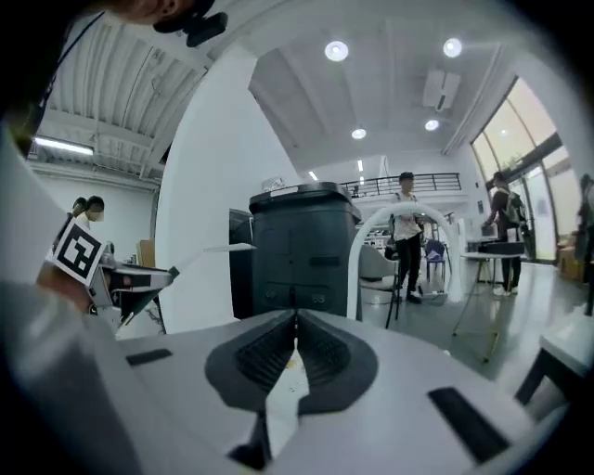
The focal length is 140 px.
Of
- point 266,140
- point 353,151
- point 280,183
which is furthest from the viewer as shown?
point 353,151

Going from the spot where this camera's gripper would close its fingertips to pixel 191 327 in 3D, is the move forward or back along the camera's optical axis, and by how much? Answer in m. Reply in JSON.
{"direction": "forward", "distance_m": 0.249}

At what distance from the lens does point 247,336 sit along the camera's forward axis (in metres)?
0.065

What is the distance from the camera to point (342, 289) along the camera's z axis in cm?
53.1

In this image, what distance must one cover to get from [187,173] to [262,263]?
1.610ft

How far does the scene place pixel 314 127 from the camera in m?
4.170

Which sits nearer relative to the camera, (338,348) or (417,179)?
(338,348)

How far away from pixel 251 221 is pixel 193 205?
64.6cm

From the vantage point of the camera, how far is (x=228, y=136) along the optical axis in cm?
52.5

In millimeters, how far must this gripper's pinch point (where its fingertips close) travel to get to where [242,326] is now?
42

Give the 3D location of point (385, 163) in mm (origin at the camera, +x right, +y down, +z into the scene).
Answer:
(3372, -2917, 4535)

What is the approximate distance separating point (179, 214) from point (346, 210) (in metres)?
0.625

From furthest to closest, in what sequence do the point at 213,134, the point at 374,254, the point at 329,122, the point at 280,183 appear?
1. the point at 329,122
2. the point at 374,254
3. the point at 280,183
4. the point at 213,134

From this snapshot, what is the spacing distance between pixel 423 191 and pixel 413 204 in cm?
601.2

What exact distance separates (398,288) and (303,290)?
1.044 metres

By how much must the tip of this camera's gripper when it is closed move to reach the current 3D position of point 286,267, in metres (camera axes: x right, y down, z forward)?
(-0.046, 0.073, 0.502)

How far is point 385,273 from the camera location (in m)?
0.970

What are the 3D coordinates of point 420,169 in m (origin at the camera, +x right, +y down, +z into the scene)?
(4.655, -2.655, 3.995)

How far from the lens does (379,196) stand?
4.793 meters

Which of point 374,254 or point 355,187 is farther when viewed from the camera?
point 355,187

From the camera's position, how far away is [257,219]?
70.7 cm

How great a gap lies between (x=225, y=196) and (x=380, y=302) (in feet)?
6.942

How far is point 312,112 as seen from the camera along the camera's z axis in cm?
360.9

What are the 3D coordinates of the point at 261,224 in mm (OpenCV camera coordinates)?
(-185, -70, 684)

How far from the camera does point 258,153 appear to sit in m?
1.818

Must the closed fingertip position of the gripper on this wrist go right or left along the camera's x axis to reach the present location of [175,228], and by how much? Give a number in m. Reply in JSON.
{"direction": "left", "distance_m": 0.371}

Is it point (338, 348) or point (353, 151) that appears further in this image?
point (353, 151)
